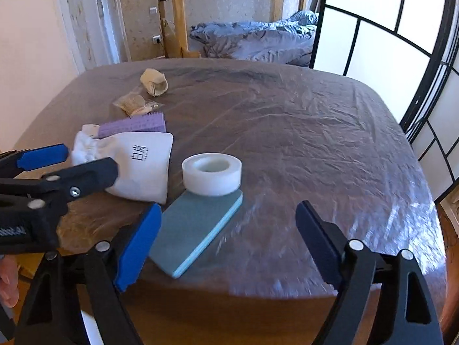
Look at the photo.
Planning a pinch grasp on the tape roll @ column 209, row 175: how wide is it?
I'd put it at 4.6 cm.
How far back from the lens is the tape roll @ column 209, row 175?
15.1 cm or so.
